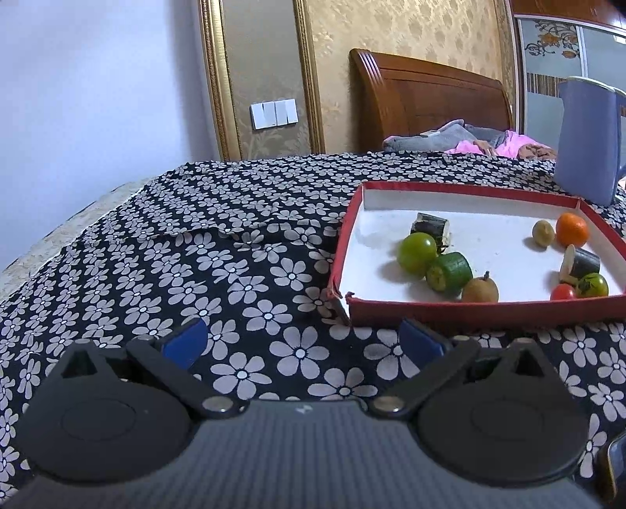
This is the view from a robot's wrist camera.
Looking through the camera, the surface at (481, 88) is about 60.3 in away.
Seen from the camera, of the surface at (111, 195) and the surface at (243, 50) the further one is the surface at (243, 50).
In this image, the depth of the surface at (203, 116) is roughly 34.3 in.
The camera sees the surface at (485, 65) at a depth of 64.3 in.
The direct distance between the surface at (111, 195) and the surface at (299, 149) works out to 26.5 in.
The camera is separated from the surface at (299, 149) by 40.6 in.
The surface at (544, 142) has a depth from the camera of 89.1 in.
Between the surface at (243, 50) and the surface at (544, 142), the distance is 129.6 in.
